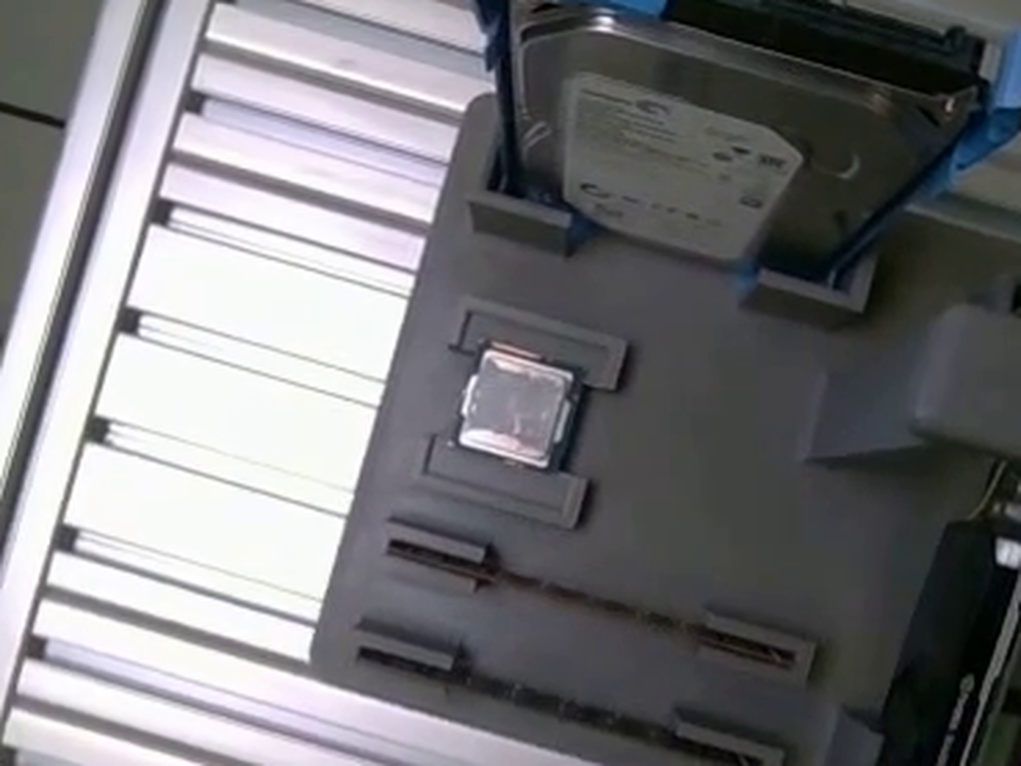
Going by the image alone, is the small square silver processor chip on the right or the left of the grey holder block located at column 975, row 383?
left
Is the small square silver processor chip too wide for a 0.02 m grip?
yes
